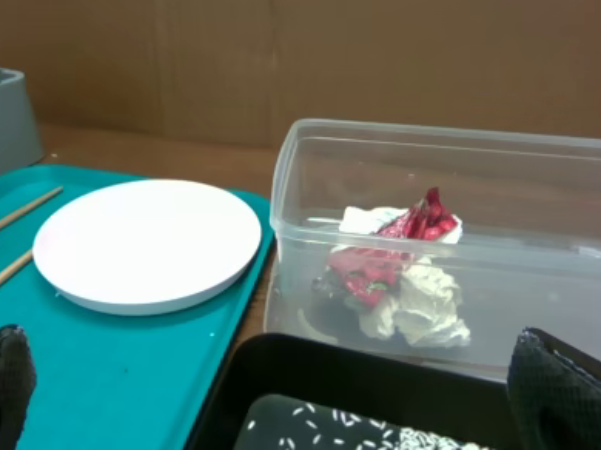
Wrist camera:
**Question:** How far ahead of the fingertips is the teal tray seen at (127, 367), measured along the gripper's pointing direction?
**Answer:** 16.5 cm forward.

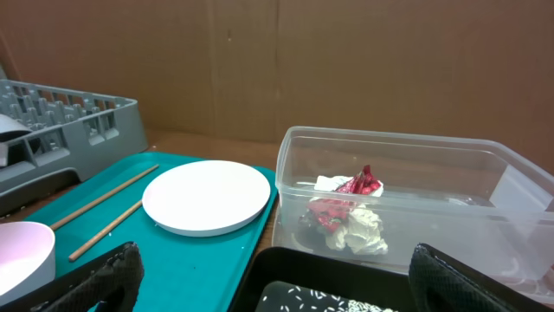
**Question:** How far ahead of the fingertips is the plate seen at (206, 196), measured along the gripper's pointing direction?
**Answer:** 29.6 cm forward.

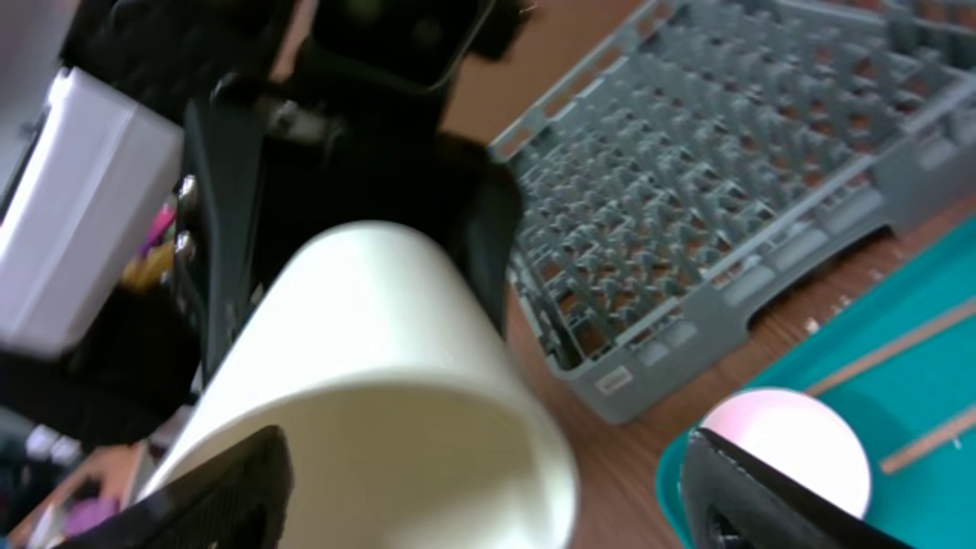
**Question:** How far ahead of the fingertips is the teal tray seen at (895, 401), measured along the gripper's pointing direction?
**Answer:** 23.3 cm forward.

